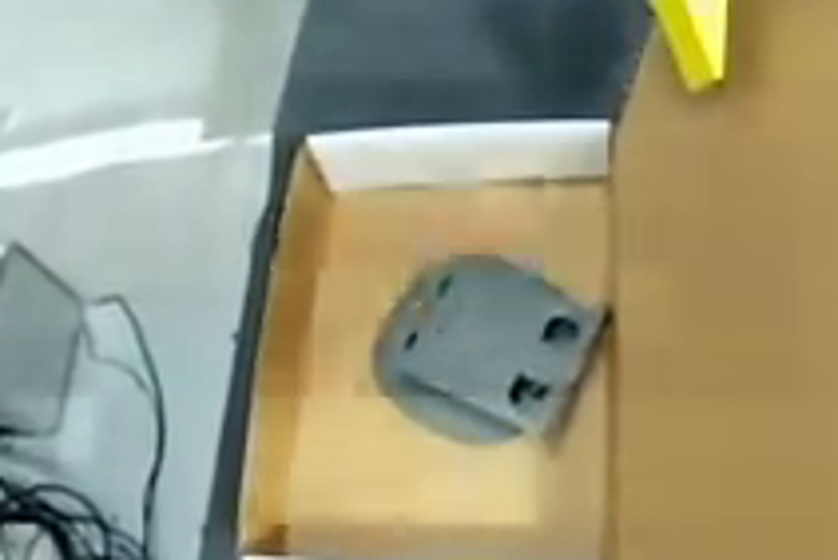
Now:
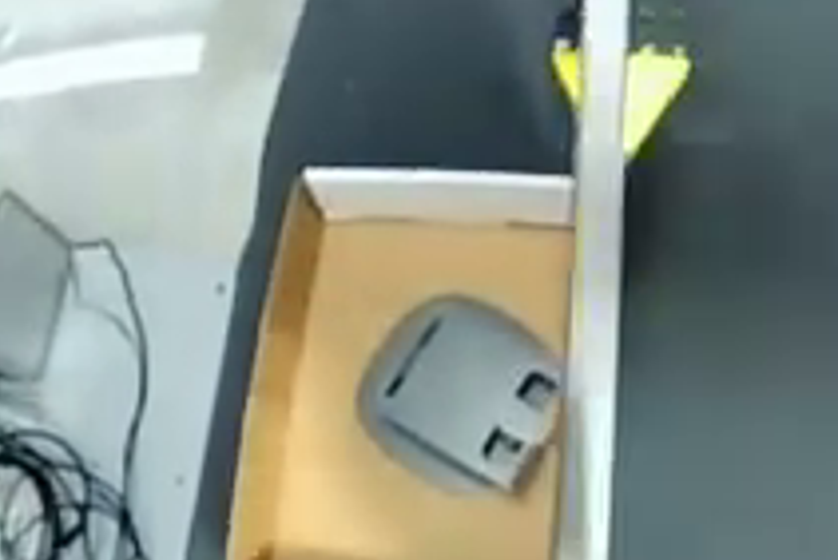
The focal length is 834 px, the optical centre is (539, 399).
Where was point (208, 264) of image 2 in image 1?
[221, 315]
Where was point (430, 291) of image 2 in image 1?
[446, 252]
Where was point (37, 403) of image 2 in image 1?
[53, 458]
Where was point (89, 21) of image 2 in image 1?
[92, 88]
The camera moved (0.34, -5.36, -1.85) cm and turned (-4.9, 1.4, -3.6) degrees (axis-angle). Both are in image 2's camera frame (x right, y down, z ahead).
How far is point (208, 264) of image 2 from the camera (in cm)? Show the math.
Match in image 1: (221, 315)
Lens distortion: too large to triangulate
Depth: about 112.9 cm
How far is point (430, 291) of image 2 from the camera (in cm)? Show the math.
Match in image 1: (446, 252)
Lens distortion: small
With the camera's turn undone = (446, 252) rotated by (4.9, -1.4, 3.6) degrees = (435, 170)
Parallax in y = 170 - 291 = -121 px
Pixels from centre = 170 - 399 = -229 px
Depth = (focal length * move down - pixels from centre * move ahead) / parallax = (834 * (-5.36) - (-229) * (-1.85)) / (-121) = (-4470.24 - 423.65) / (-121) = -4893.89 / (-121) = 40.4 cm
